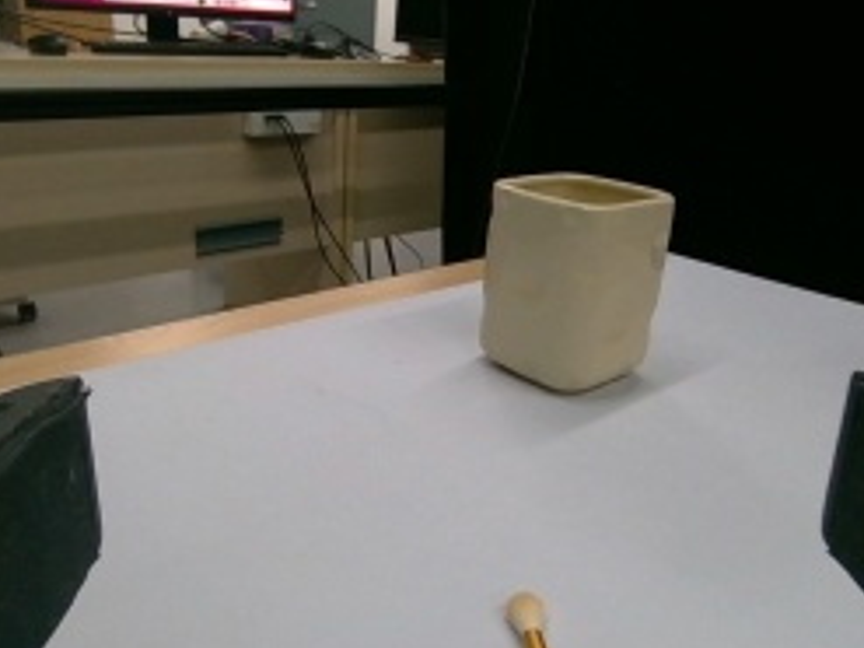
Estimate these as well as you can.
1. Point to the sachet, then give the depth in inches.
I can't spot any sachet.
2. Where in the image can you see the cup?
(575, 274)
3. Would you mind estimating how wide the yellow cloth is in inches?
No yellow cloth in view, so I can't say.
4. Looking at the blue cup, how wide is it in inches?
I can't find the blue cup in this picture.
